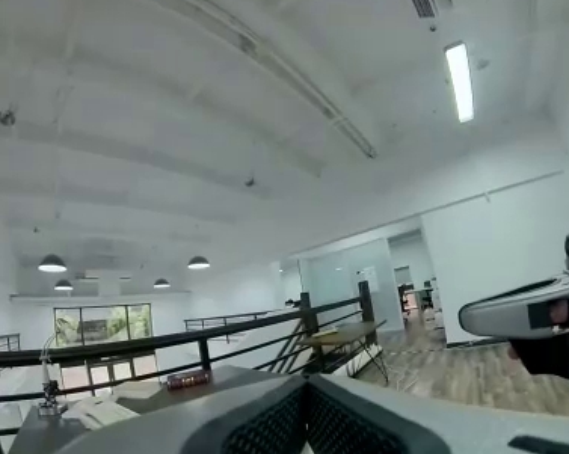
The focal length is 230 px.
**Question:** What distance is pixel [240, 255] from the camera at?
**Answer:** I'd estimate 618.6 cm.

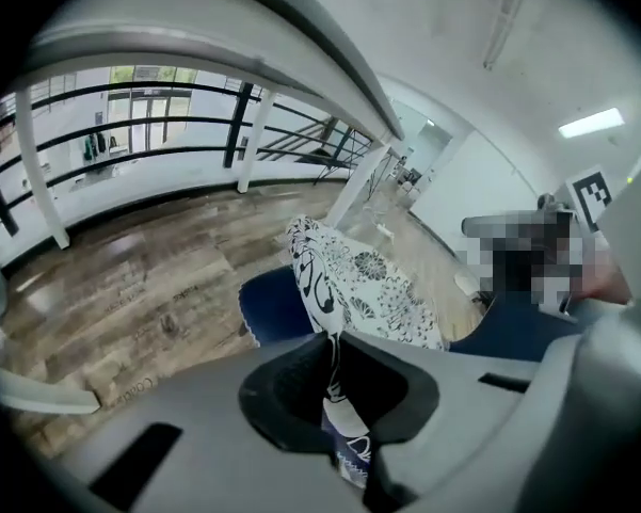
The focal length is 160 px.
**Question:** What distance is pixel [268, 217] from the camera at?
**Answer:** I'd estimate 102.7 cm.

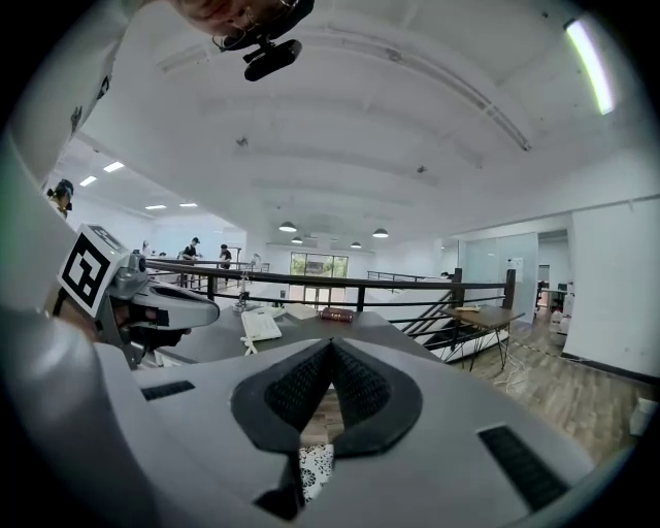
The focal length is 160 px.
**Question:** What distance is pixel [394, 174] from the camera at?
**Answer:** I'd estimate 368.3 cm.

